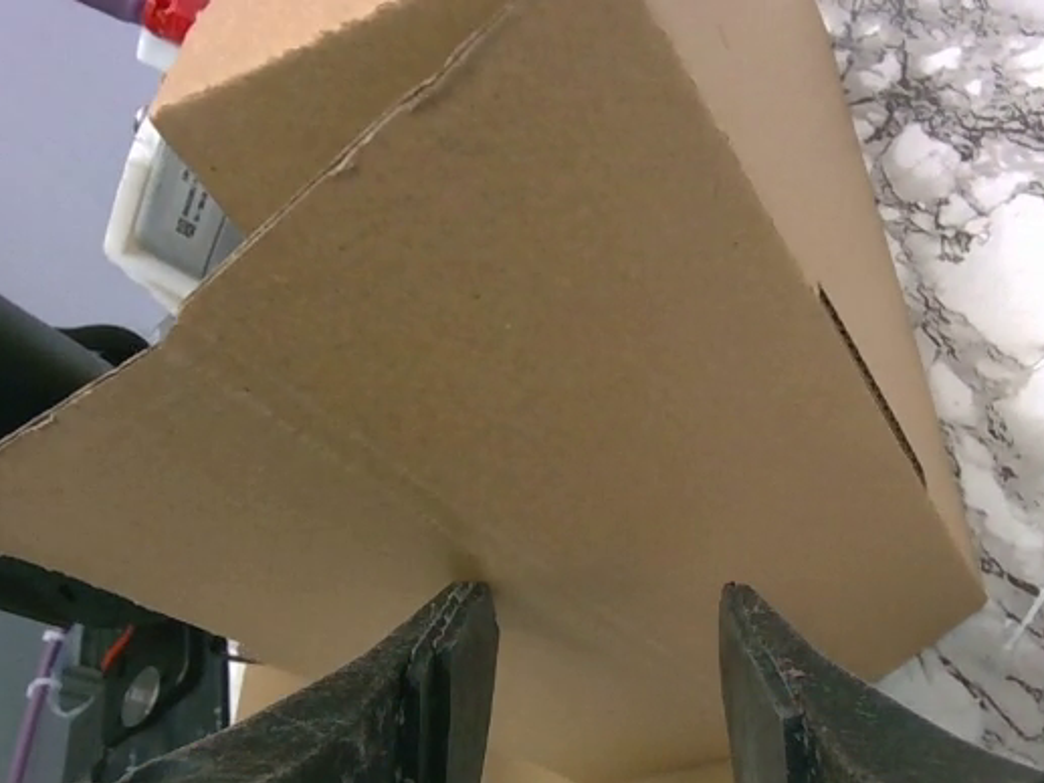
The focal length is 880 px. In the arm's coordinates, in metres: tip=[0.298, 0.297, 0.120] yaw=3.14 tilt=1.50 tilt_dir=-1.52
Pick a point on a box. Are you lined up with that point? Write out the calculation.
Box: pixel (538, 368)
Where the gripper would land if lowered straight down: (842, 759)
Error right in the picture ≈ 0.020 m (measured in the arm's xy plane; from this camera angle, the point appears left of the landing spot)
Error up in the picture ≈ 0.010 m
Picture right, in the arm's axes = (cos(yaw), sin(yaw)) = (cos(3.14), sin(3.14)) = (-1.000, 0.002)
Picture up, in the arm's axes = (-sin(yaw), cos(yaw)) = (-0.002, -1.000)
Move = error right * picture right + error up * picture up = 0.020 * (-1.000, 0.002) + 0.010 * (-0.002, -1.000) = (-0.020, -0.010) m
New position = tip + move = (0.298, 0.297) + (-0.020, -0.010) = (0.278, 0.287) m
Length of the move = sqrt((-0.020)^2 + (-0.010)^2) = 0.022 m
Lined up (within 0.02 m)? 0.022 >= 0.02, so no
